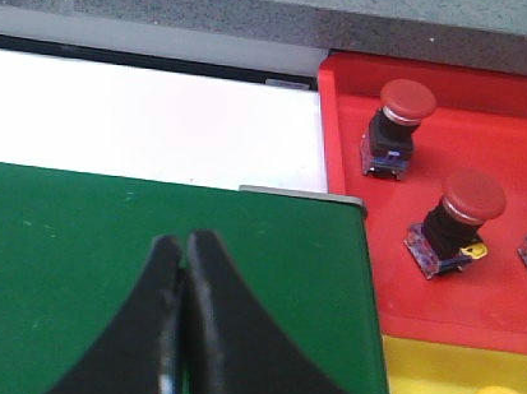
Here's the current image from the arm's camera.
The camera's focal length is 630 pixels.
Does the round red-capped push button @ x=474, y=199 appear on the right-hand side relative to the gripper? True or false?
true

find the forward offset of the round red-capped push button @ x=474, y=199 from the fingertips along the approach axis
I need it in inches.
9.6 in

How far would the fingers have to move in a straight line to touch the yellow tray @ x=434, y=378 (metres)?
0.325 m

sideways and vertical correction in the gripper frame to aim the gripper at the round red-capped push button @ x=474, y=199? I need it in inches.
6.7 in right, 4.4 in down

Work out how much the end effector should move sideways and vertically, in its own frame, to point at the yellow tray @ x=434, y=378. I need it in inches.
5.7 in right, 8.2 in down

